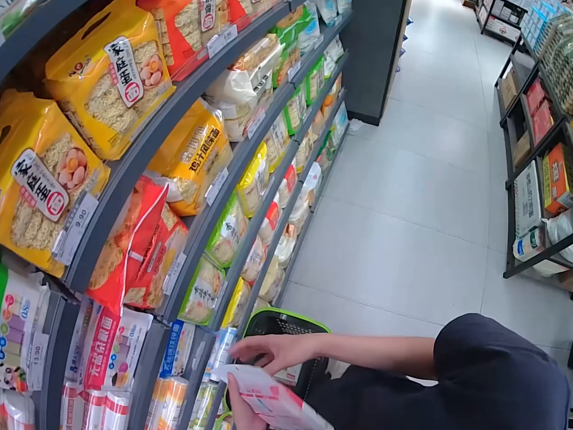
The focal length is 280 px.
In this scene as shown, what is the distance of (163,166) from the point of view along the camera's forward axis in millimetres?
551

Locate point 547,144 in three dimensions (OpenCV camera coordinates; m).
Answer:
(1.680, -0.523, 1.164)

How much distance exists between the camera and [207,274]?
30.87 inches

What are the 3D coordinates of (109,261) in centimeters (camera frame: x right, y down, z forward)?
(-30.0, 6.9, 38.7)

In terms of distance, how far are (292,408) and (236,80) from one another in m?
0.631

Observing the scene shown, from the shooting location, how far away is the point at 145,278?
0.493m

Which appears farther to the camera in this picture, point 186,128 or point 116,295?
point 186,128

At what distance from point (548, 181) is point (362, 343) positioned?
5.575ft

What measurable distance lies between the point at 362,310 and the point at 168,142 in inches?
57.41

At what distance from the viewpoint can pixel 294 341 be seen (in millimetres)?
428

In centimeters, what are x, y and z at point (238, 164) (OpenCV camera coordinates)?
(-13.1, -13.4, 72.6)

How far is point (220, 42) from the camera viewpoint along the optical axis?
1.556 ft

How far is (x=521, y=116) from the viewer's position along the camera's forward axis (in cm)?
171.4

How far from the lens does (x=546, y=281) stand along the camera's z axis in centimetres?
123.4

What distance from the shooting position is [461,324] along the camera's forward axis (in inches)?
11.18

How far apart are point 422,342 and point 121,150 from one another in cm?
56.3

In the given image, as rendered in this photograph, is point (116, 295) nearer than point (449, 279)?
Yes

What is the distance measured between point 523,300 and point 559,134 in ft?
3.952

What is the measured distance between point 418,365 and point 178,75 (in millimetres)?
662

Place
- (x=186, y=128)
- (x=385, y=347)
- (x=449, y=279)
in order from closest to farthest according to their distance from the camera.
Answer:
(x=385, y=347) < (x=186, y=128) < (x=449, y=279)

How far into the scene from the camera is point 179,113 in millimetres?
437

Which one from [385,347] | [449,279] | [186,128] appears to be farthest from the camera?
[449,279]
